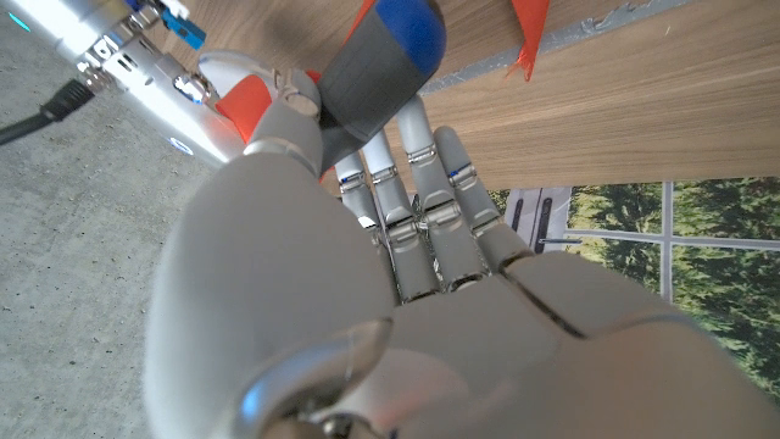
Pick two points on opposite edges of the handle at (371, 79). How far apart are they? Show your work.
Real size: about 3.3 cm
Opposite edges: (337, 55), (404, 103)
Size in the image = sqrt((404 - 337)^2 + (103 - 55)^2) = 82 px
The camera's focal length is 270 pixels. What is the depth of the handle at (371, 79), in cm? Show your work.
Depth = focal length * real size / size in the image = 270 * 3.3 / 82 = 10.9 cm
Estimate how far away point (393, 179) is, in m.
0.14
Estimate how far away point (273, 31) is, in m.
0.38
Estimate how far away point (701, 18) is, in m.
0.23
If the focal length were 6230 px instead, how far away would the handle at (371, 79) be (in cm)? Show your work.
Depth = focal length * real size / size in the image = 6230 * 3.3 / 82 = 250.7 cm
